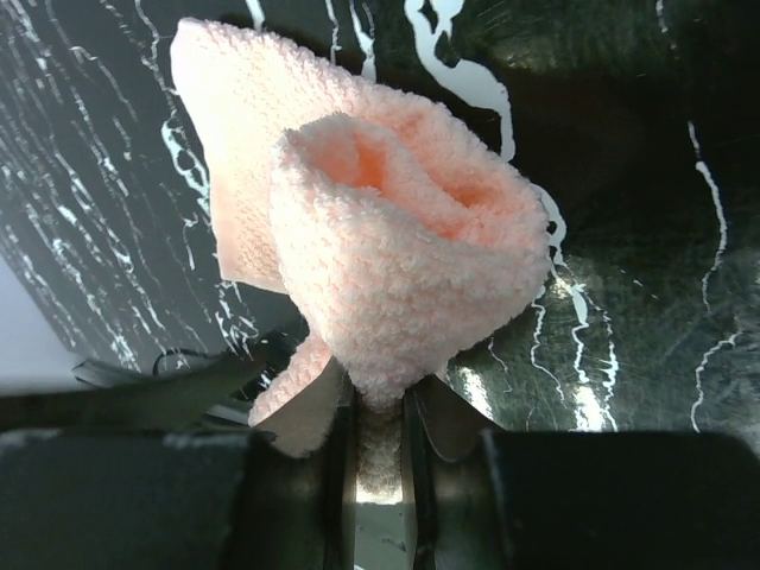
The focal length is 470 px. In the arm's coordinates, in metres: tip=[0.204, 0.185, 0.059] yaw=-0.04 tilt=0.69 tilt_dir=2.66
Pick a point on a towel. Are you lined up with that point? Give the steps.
Towel: pixel (360, 204)
Spot straight below the gripper: (456, 282)
Gap right in the image ≈ 0.011 m, ignoring height (the point only appears left of the landing spot because of the viewpoint)
Gap up in the image ≈ 0.059 m
Image right, in the arm's axes = (cos(yaw), sin(yaw)) = (cos(-0.04), sin(-0.04)) = (0.999, -0.040)
Image up, in the arm's axes = (-sin(yaw), cos(yaw)) = (0.040, 0.999)
Move = gap right * image right + gap up * image up = 0.011 * (0.999, -0.040) + 0.059 * (0.040, 0.999) = (0.013, 0.059) m
Target = tip + move = (0.204, 0.185) + (0.013, 0.059) = (0.217, 0.244) m
Length of the move = sqrt(0.013^2 + 0.059^2) = 0.060 m
Lined up (within 0.02 m)? 0.060 >= 0.02, so no
